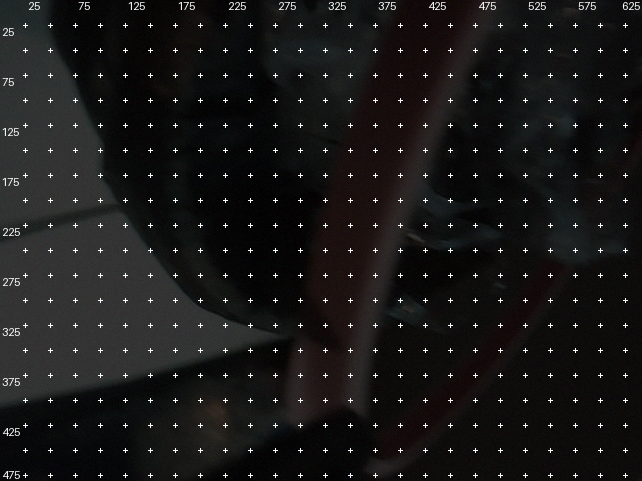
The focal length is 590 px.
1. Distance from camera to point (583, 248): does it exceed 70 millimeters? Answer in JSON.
{"result": true}
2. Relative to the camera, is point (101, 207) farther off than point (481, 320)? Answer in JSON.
{"result": false}
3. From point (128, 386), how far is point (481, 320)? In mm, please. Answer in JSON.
{"result_mm": 636}
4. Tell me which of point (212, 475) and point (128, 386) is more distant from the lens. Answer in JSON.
{"result": "point (128, 386)"}
